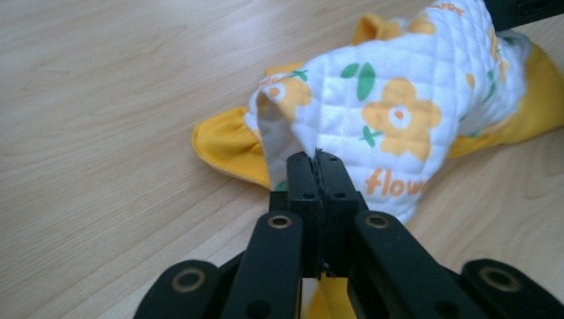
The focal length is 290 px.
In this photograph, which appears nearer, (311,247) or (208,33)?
(311,247)

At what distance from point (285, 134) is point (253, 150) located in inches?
2.32

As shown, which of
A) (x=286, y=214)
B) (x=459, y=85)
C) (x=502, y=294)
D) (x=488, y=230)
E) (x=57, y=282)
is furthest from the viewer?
(x=488, y=230)

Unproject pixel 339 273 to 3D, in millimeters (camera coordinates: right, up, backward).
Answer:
(16, -32, -80)

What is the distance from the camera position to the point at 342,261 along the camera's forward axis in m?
0.080

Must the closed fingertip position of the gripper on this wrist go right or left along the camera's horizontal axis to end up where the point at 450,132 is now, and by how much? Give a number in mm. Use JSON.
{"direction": "right", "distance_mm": 58}

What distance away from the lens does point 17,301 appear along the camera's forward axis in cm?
14.0

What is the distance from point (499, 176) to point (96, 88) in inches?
11.37

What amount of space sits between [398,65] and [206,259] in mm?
131

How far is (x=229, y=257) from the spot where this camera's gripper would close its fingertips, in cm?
7.2

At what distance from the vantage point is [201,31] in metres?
0.250

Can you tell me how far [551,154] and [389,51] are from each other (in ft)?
0.575

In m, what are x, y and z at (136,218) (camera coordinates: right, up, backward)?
(-0.083, -0.033, -0.163)

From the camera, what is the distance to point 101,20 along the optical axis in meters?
0.251

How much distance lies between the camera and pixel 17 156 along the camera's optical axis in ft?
0.589

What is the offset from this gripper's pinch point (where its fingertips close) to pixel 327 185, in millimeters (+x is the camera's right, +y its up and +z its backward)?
(4, 0, 29)

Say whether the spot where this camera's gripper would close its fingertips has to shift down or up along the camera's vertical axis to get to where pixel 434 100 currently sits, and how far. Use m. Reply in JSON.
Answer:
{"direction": "up", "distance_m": 0.031}

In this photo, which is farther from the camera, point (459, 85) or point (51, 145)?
point (51, 145)

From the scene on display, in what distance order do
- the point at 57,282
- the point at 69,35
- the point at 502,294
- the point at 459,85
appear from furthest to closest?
the point at 69,35 → the point at 57,282 → the point at 459,85 → the point at 502,294

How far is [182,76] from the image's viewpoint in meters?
0.221

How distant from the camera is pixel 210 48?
0.239 metres

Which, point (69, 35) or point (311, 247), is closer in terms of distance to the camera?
point (311, 247)

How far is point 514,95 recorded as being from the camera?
0.576 ft

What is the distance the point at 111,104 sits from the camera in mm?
204

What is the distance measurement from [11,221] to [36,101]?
0.090 metres

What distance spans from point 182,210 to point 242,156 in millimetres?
47

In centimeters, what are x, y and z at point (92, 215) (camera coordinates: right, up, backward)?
(-10.8, -3.2, -16.3)
